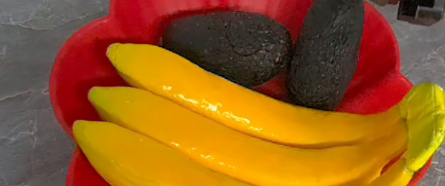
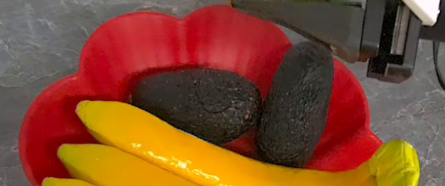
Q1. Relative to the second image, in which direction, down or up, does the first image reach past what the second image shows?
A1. Down

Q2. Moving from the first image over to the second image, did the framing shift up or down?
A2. Up

